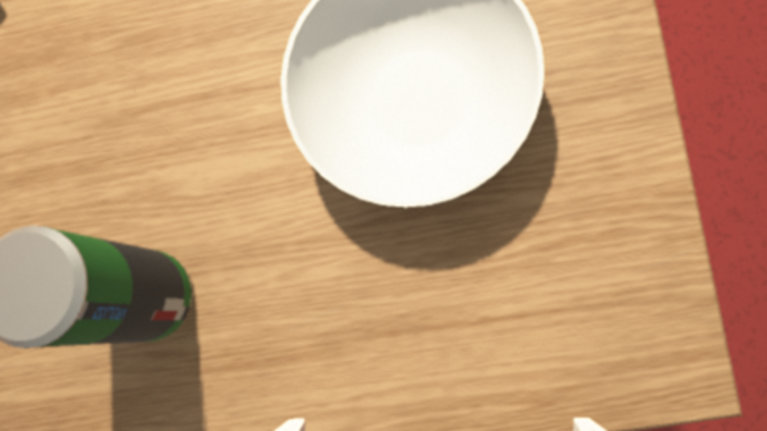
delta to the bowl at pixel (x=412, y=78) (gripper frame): left 18mm, then up 94mm, then forward 332mm
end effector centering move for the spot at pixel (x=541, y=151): right 71mm, then up 44mm
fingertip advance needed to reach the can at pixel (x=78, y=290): 191mm
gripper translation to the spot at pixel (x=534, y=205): right 66mm, then up 9mm, then forward 298mm
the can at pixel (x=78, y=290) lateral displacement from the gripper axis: left 190mm
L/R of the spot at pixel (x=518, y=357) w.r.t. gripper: right
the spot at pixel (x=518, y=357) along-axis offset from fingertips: 266mm
